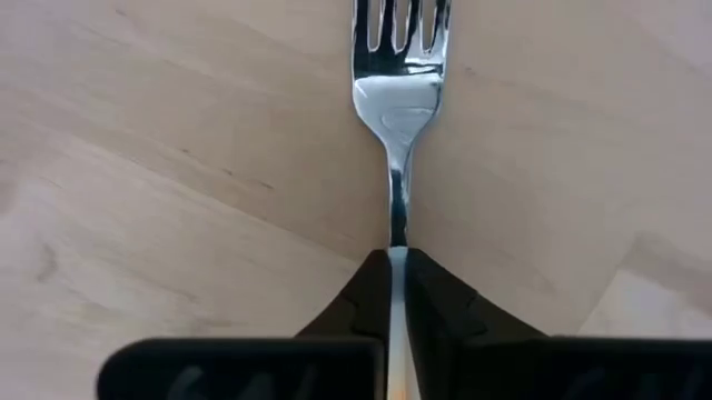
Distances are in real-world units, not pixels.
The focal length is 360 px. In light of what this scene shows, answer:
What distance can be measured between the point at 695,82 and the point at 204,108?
128 mm

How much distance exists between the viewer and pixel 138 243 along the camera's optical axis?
0.100m

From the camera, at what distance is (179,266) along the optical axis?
0.101 meters

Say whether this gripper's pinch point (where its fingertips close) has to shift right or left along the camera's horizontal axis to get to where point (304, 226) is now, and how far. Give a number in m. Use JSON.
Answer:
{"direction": "left", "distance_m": 0.025}

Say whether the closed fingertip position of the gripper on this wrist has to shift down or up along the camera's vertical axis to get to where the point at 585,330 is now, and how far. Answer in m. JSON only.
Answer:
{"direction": "down", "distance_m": 0.020}

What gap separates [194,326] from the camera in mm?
105

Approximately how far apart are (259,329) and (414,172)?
6.4cm

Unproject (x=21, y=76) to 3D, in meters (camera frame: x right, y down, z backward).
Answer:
(-0.085, -0.032, -0.090)

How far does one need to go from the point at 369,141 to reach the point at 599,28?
6.4 centimetres

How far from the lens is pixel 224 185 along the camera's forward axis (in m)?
0.097

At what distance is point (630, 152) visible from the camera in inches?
3.80

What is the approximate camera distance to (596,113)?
0.094 m

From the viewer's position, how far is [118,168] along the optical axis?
0.095 meters

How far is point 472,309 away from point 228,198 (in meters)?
0.067

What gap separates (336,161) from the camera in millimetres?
96

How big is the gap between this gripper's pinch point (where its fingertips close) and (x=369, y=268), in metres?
0.021

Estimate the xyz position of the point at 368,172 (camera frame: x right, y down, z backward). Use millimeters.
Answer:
(3, -8, -97)

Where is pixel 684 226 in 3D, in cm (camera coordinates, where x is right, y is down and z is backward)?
(9.3, 0.7, -10.1)

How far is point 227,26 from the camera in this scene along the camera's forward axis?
88mm

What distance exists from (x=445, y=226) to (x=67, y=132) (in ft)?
0.339

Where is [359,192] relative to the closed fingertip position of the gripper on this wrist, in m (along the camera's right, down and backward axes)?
(-0.010, -0.021, 0.012)

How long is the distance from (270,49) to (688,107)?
110 mm
